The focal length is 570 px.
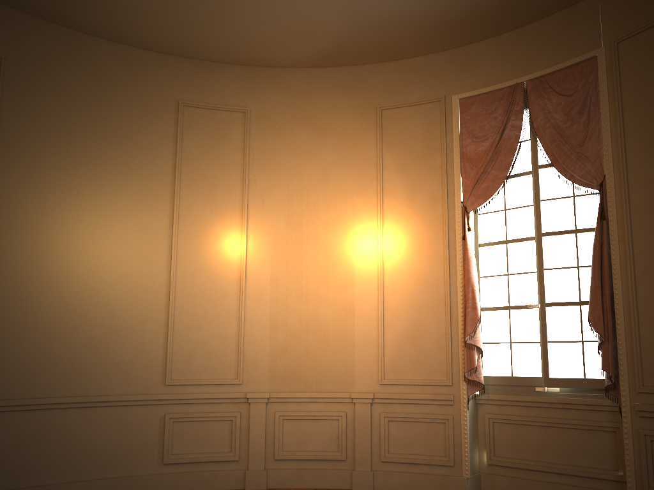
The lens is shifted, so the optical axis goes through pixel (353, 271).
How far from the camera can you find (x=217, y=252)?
18.4 ft

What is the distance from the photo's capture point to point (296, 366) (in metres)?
5.54

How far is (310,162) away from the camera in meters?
5.85

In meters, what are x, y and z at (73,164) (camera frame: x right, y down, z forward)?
(-2.55, -0.97, 5.16)

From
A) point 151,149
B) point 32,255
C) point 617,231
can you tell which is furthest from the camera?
point 151,149

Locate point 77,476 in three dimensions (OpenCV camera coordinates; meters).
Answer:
(-2.37, 1.77, 4.87)

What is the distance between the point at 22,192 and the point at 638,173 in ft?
16.6

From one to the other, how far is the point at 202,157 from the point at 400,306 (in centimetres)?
249

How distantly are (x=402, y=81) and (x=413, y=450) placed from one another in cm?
364

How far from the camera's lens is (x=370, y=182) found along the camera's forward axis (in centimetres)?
574

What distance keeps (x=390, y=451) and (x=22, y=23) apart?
5091 millimetres

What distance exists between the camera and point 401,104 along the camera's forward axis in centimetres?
574

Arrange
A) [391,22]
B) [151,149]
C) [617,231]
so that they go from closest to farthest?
[617,231] → [391,22] → [151,149]

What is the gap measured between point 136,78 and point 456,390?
4300 millimetres

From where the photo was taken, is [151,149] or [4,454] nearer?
[4,454]

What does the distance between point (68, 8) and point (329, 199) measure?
2.87 meters

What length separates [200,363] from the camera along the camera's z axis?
17.8 feet

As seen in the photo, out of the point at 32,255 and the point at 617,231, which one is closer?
the point at 617,231

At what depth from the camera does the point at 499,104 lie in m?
5.32

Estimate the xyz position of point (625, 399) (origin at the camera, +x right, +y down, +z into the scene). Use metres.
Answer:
(2.06, 0.97, 4.27)

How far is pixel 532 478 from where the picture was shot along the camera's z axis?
16.2 feet

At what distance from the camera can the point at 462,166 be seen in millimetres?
5423
